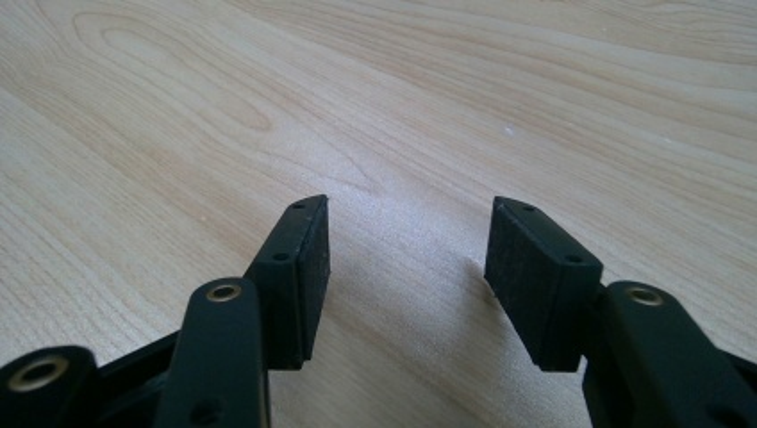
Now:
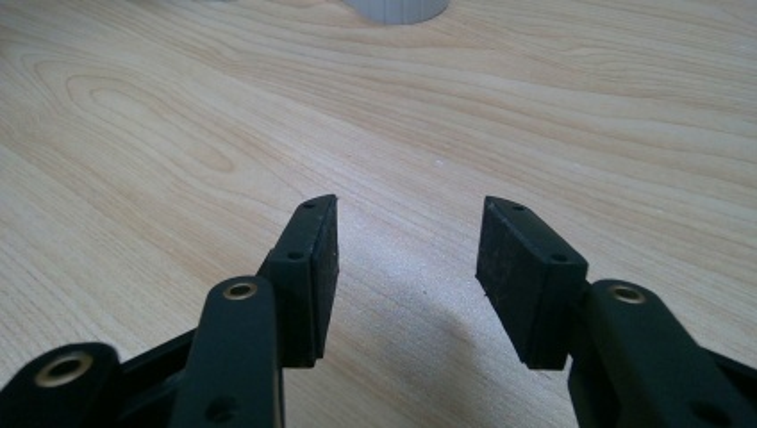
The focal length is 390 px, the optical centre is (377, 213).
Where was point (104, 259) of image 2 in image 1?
[127, 226]
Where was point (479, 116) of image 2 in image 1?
[551, 79]
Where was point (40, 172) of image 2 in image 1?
[48, 122]
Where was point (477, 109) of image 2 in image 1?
[549, 71]
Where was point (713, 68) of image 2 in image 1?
out of view
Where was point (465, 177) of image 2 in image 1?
[539, 148]
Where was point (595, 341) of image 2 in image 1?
on the gripper
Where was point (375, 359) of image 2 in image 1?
[447, 356]
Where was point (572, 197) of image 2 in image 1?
[664, 177]
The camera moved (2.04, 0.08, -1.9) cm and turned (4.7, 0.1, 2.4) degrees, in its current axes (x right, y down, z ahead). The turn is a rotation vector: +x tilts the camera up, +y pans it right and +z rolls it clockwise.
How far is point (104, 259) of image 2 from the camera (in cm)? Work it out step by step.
Match in image 1: (127, 226)
Lens distortion: small
With the camera's turn undone = (127, 226) rotated by (-4.7, -0.1, -2.4) degrees = (126, 269)
Parallax in x = 126 - 104 = 22 px
Pixels from centre = 126 - 377 = -251 px
Depth = (focal length * move right - pixels from centre * move ahead) / parallax = (390 * 2.04 - (-251) * (-1.9)) / 22 = (795.6 - 476.9) / 22 = 318.7 / 22 = 14.5 cm
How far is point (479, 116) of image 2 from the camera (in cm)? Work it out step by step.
Match in image 1: (551, 79)
Lens distortion: small
With the camera's turn undone = (551, 79) rotated by (-4.7, -0.1, -2.4) degrees = (541, 107)
Parallax in x = 541 - 479 = 62 px
Pixels from centre = 541 - 377 = 164 px
Depth = (focal length * move right - pixels from centre * move ahead) / parallax = (390 * 2.04 - 164 * (-1.9)) / 62 = (795.6 - (-311.6)) / 62 = 1107.2 / 62 = 17.9 cm
